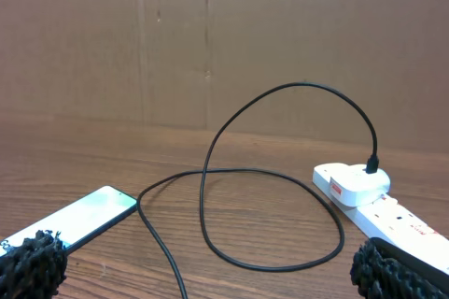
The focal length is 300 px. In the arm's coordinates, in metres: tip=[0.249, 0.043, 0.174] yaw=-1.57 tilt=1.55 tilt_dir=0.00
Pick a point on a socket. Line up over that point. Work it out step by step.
Socket: at (387, 212)
Going straight down, the gripper lands: below the image
Offset right in the image ≈ 0.206 m
Offset up in the image ≈ 0.219 m
Image right, in the arm's axes = (cos(yaw), sin(yaw)) = (cos(-1.57), sin(-1.57)) = (0.001, -1.000)
Image up, in the arm's axes = (-sin(yaw), cos(yaw)) = (1.000, 0.001)
Move = offset right · image right + offset up · image up = 0.206 · (0.001, -1.000) + 0.219 · (1.000, 0.001) = (0.219, -0.206) m
Goal = tip + move = (0.249, 0.043) + (0.219, -0.206) = (0.468, -0.163) m
Distance to move = √(0.219² + (-0.206)²) = 0.301 m
Lined up before moving (within 0.02 m)? 0.301 ≥ 0.02, so no
